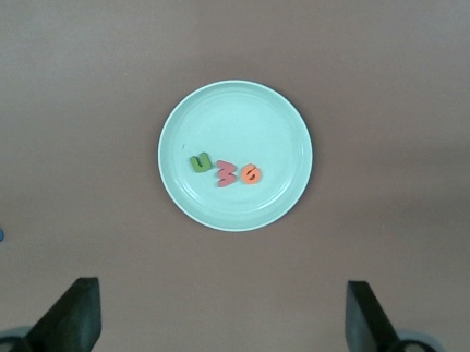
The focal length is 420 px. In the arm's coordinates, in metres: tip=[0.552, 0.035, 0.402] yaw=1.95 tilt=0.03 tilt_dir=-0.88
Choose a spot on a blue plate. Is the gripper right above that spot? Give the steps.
Blue plate: at (236, 121)
Spot straight below the gripper: (252, 144)
Offset right in the image ≈ -0.021 m
Offset up in the image ≈ 0.031 m
Image right, in the arm's axes = (cos(yaw), sin(yaw)) = (cos(1.95), sin(1.95)) = (-0.370, 0.929)
Image up, in the arm's axes = (-sin(yaw), cos(yaw)) = (-0.929, -0.370)
Move = offset right · image right + offset up · image up = -0.021 · (-0.370, 0.929) + 0.031 · (-0.929, -0.370) = (-0.021, -0.031) m
New position = tip + move = (0.552, 0.035) + (-0.021, -0.031) = (0.531, 0.004) m
Distance to move = √((-0.021)² + (-0.031)²) = 0.037 m
Lined up (within 0.02 m)? 0.037 ≥ 0.02, so no
